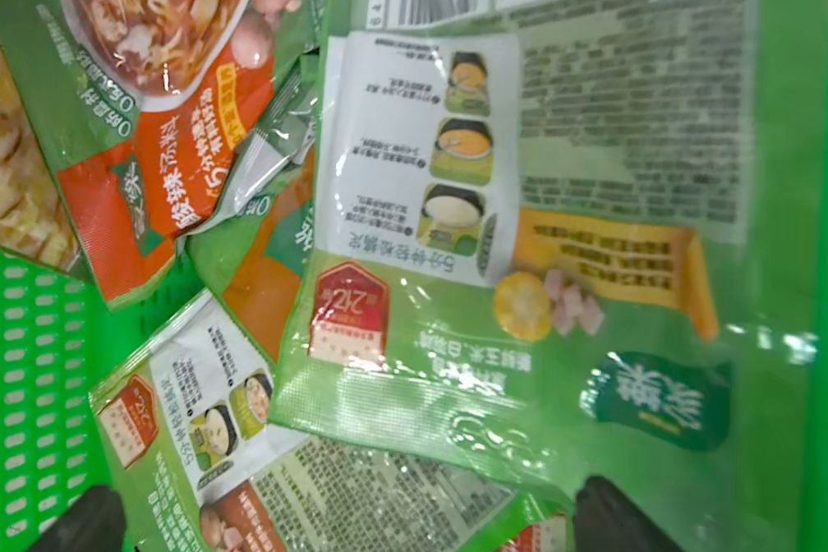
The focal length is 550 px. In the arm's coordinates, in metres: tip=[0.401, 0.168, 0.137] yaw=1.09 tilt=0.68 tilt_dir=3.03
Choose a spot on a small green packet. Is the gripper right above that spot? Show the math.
Small green packet: pixel (301, 508)
Where the gripper would land: (396, 439)
Error right in the image ≈ -0.033 m
Error up in the image ≈ -0.025 m
Image right, in the arm's axes = (cos(yaw), sin(yaw)) = (cos(1.09), sin(1.09)) = (0.462, 0.887)
Image up, in the arm's axes = (-sin(yaw), cos(yaw)) = (-0.887, 0.462)
Move = error right × image right + error up × image up = -0.033 × (0.462, 0.887) + (-0.025) × (-0.887, 0.462) = (0.007, -0.041) m
Goal = tip + move = (0.401, 0.168) + (0.007, -0.041) = (0.408, 0.127) m
Length of the move = √(0.007² + (-0.041)²) = 0.042 m
Lined up (within 0.02 m)? 0.042 ≥ 0.02, so no
